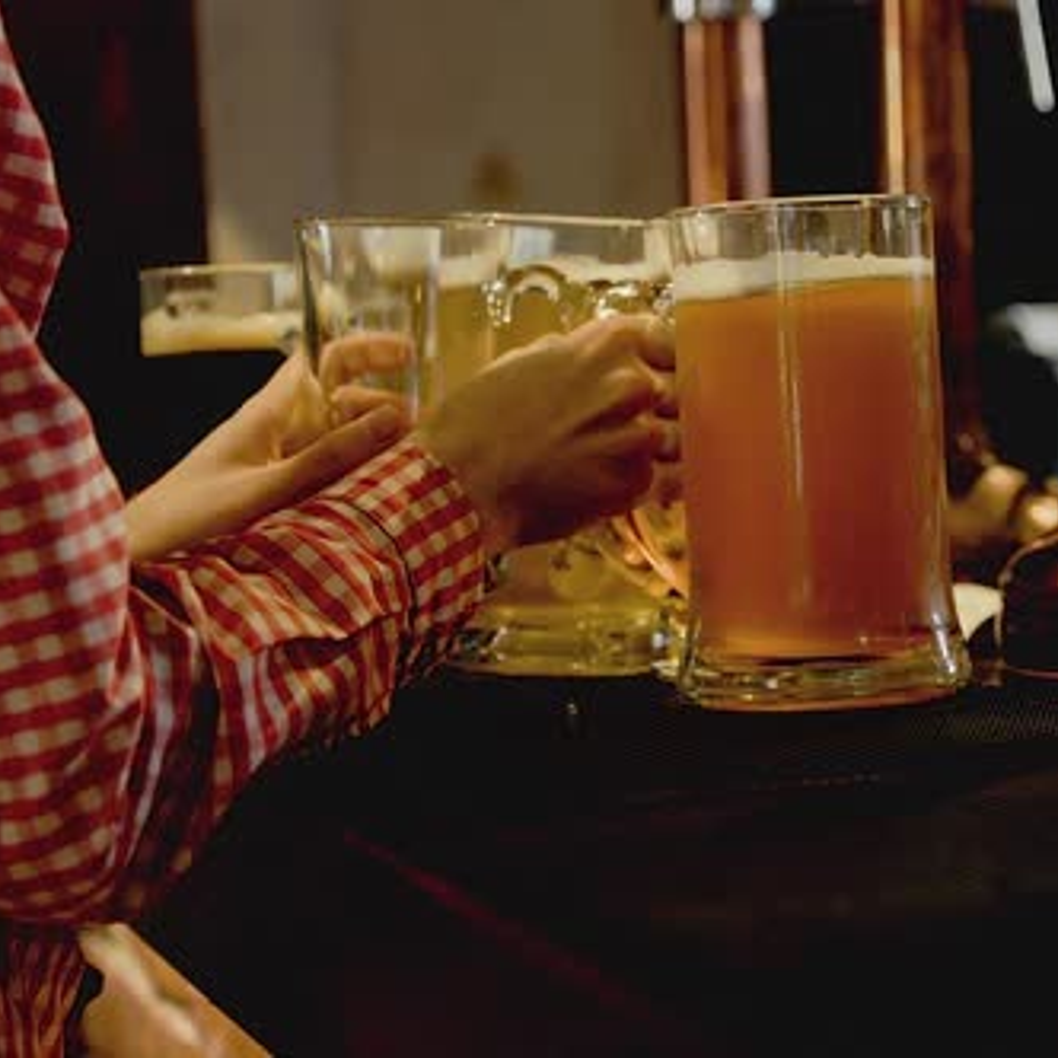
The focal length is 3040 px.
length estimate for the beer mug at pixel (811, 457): 175 mm
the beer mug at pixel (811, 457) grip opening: 89 mm
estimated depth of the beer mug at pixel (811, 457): 1052 mm
